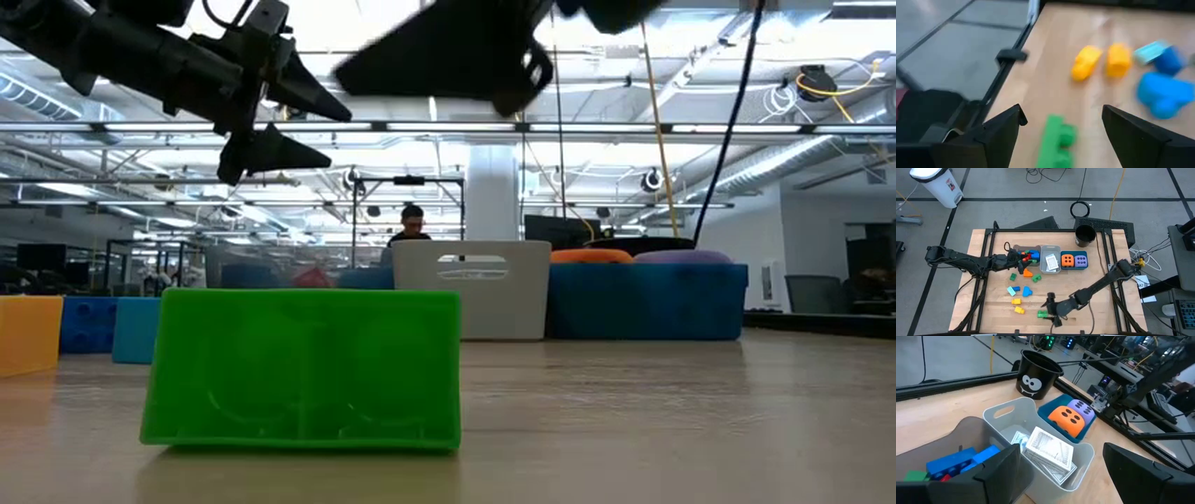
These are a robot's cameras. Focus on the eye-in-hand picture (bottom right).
1. In which lateral direction, left or right, does the grey bin at 938,441 sit relative to the gripper?
Left.
2. Should the TCP slide left or right to align with the blue bricks at 961,459?
Left.
3. Tool tip moves 5 inches along its heading. Still short of the blue bricks at 961,459 afterwards? True or false?
False.
